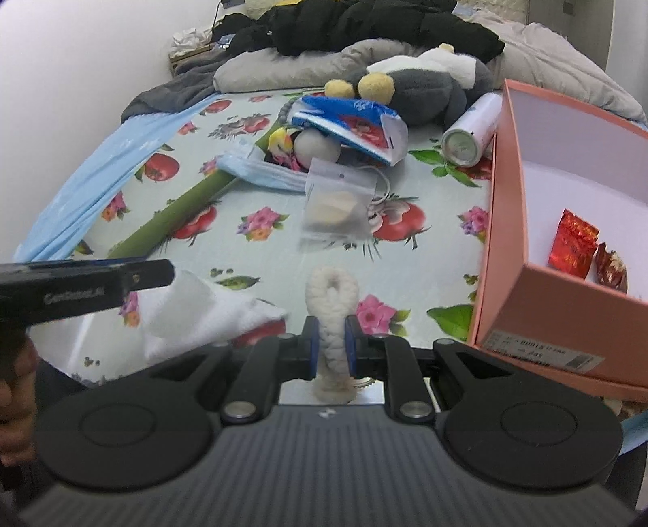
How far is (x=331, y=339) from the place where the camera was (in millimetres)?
134

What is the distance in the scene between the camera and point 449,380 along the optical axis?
0.072 meters

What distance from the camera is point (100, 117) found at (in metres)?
1.085

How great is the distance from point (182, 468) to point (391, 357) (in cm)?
6.4

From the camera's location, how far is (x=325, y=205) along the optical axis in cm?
31.2

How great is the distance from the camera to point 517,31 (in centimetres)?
73.8

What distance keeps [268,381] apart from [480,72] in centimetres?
56.6

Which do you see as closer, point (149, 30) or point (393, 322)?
point (393, 322)

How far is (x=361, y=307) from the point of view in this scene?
25.2 cm

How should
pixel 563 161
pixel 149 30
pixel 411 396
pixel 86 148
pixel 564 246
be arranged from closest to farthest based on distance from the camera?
pixel 411 396
pixel 564 246
pixel 563 161
pixel 86 148
pixel 149 30

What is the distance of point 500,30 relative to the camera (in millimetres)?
710

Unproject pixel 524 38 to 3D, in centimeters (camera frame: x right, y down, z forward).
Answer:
(71.8, -78.1, 71.8)

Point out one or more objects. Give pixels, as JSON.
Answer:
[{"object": "pink box", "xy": [506, 226]}]

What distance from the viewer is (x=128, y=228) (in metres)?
0.356

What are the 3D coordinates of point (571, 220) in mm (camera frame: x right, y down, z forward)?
(268, -33, 252)

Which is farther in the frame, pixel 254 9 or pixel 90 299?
pixel 254 9

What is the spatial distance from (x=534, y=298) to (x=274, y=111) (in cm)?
56.4

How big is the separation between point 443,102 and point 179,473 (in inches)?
19.00
